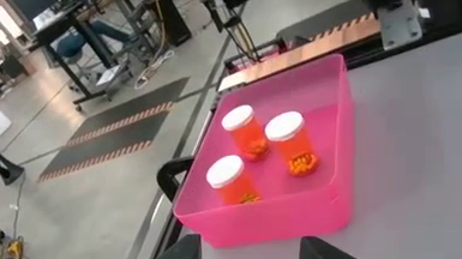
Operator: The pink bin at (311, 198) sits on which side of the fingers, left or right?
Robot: right
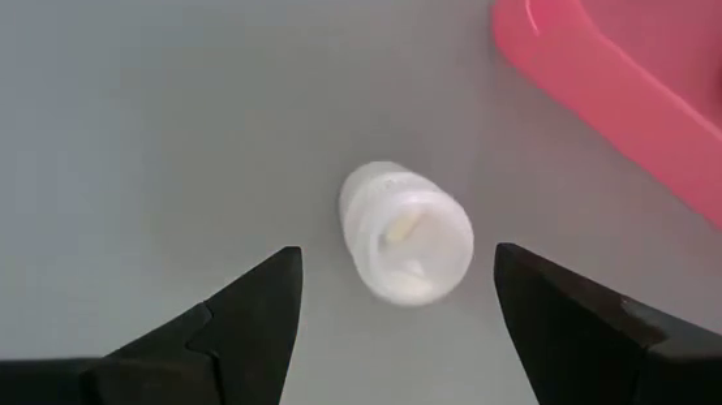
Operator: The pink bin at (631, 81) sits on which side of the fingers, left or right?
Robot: right
